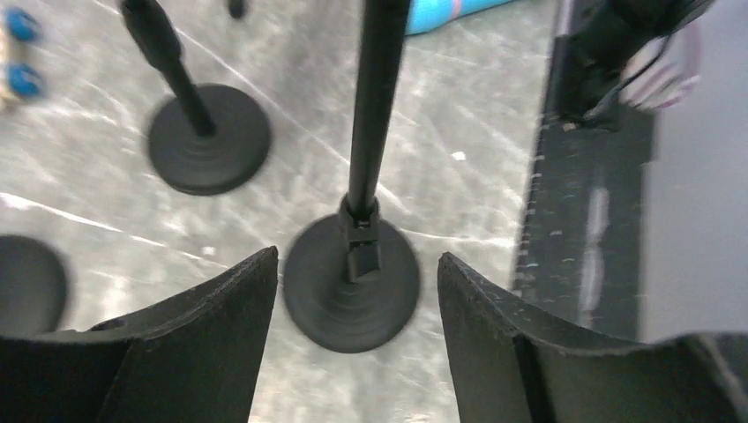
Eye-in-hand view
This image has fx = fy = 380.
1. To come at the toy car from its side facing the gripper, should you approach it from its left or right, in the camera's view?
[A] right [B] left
[A] right
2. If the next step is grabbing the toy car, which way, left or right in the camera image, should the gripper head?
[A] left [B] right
[A] left
